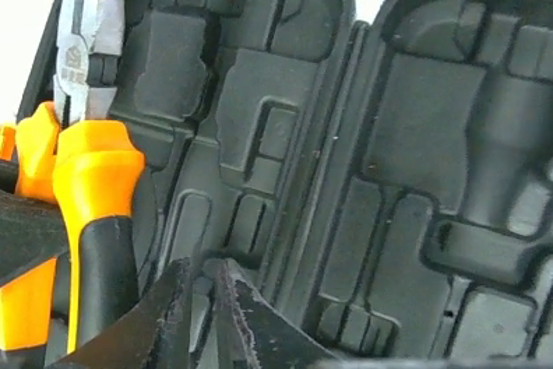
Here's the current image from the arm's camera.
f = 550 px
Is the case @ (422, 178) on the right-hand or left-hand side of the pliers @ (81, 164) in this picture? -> Right.
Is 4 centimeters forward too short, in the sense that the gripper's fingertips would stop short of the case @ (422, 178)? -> Yes.
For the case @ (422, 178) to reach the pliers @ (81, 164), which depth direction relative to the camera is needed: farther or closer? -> Closer.
